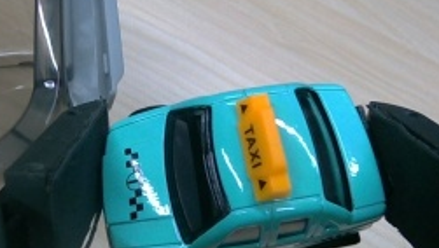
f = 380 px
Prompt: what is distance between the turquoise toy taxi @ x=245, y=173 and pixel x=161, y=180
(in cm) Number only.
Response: 1.7

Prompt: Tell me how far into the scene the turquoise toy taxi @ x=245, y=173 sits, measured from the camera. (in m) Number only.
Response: 0.073

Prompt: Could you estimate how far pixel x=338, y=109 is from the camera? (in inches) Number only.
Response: 3.3

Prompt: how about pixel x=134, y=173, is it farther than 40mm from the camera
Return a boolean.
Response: true

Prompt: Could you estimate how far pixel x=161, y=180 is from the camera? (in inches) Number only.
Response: 3.1

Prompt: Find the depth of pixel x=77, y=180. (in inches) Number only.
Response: 2.8

